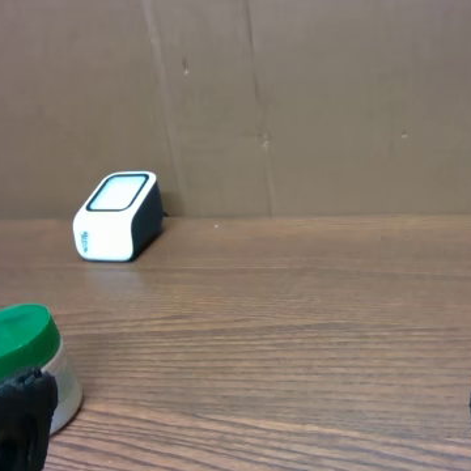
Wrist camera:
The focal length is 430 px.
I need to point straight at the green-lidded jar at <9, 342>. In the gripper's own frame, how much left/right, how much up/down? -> Move 18.4 centimetres to the left and 12.0 centimetres down.
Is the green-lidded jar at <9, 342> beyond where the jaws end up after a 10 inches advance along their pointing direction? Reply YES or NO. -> NO.
